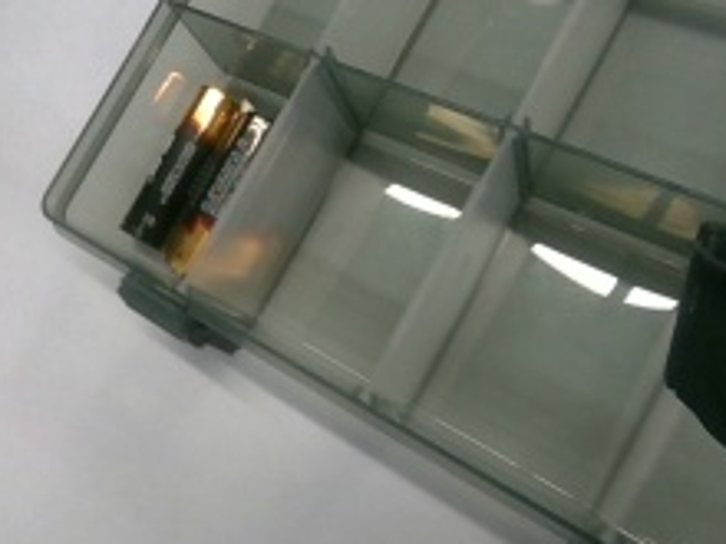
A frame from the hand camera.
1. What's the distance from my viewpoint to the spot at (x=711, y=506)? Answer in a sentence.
The distance from the camera to the spot at (x=711, y=506) is 16.1 cm.
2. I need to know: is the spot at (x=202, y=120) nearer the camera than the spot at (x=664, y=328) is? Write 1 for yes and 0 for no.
0
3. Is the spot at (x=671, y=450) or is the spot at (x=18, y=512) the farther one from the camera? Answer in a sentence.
Of the spot at (x=671, y=450) and the spot at (x=18, y=512), the more remote from the camera is the spot at (x=18, y=512).
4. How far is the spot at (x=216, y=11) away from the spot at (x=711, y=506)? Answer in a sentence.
From the spot at (x=216, y=11) to the spot at (x=711, y=506) it is 16.9 cm.
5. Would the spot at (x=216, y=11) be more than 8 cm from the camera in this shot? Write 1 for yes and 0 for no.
1
